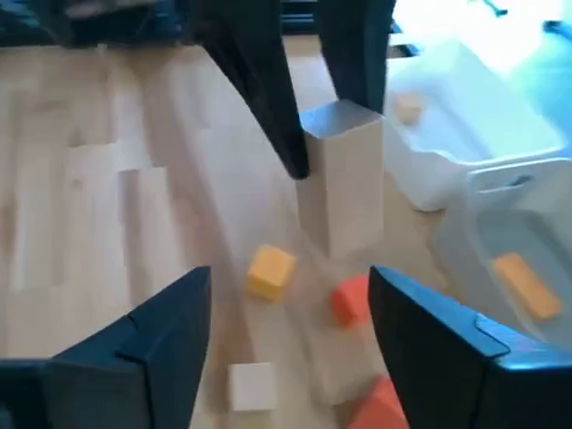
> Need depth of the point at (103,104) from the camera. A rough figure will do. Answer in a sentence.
The camera sees the point at (103,104) at a depth of 42 cm.
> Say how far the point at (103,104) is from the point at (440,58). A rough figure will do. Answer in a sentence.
A straight line from the point at (103,104) to the point at (440,58) would be 41 cm long.
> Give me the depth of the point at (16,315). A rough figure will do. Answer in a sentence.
The camera sees the point at (16,315) at a depth of 27 cm.
